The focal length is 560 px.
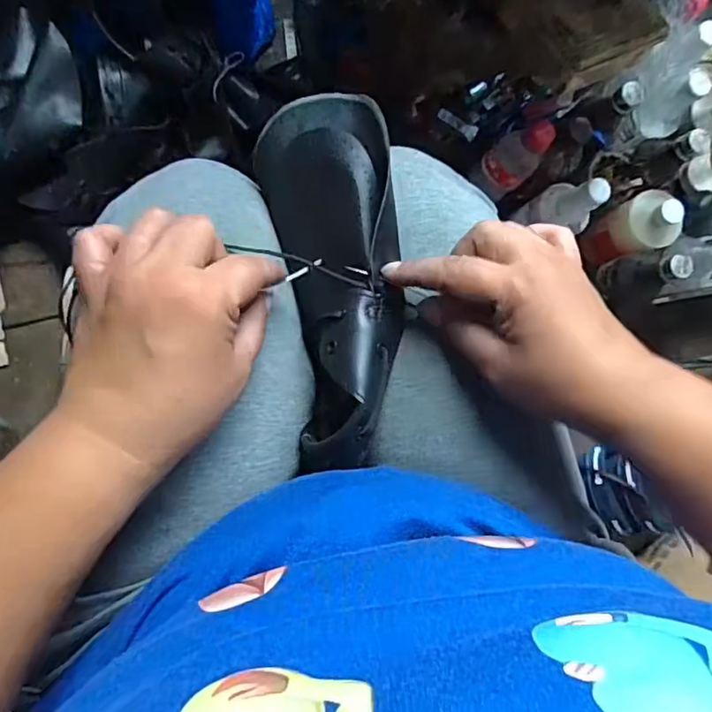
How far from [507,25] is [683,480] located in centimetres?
42.3

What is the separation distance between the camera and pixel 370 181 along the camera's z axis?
1.029 ft

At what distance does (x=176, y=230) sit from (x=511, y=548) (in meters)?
0.20

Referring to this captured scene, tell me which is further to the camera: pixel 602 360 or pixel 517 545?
pixel 602 360

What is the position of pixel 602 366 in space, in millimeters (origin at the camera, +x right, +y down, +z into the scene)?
(115, 5, 261)

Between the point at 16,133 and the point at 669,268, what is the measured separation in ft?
2.41

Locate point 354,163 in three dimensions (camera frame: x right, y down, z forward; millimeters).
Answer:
(-1, -108, 313)

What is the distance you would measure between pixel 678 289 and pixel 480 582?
68.6cm

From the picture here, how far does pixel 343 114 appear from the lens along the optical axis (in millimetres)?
334

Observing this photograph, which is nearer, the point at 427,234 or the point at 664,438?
the point at 664,438

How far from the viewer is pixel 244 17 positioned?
0.63 meters

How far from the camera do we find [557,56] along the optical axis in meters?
0.47

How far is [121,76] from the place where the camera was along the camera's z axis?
579 mm

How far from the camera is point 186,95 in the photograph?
58.8cm

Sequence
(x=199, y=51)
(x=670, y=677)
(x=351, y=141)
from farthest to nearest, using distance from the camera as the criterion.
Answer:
(x=199, y=51), (x=351, y=141), (x=670, y=677)

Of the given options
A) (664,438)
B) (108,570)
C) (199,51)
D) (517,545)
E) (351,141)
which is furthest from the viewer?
(199,51)

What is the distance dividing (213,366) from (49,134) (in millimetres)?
491

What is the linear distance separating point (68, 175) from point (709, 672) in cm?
67.3

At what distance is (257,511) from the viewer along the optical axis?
0.914 ft

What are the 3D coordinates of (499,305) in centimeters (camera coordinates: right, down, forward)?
(7.0, -2.5, 27.2)

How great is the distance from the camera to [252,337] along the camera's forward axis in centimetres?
28.2

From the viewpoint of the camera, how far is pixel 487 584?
0.634 ft

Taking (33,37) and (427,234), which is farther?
(33,37)
